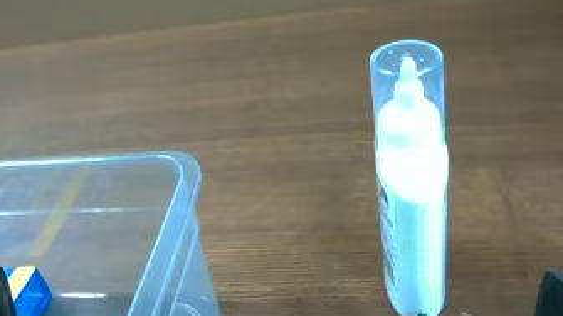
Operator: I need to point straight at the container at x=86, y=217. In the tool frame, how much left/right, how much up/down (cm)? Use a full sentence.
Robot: The alignment correction needed for the container at x=86, y=217 in the gripper's own frame is 11.1 centimetres to the left and 11.2 centimetres down.
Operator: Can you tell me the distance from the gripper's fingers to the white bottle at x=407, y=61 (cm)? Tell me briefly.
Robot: Distance from the fingertips to the white bottle: 13.5 centimetres.
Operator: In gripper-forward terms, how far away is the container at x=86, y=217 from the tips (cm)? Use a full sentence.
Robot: The approach depth from the fingertips to the container at x=86, y=217 is about 16.8 centimetres.
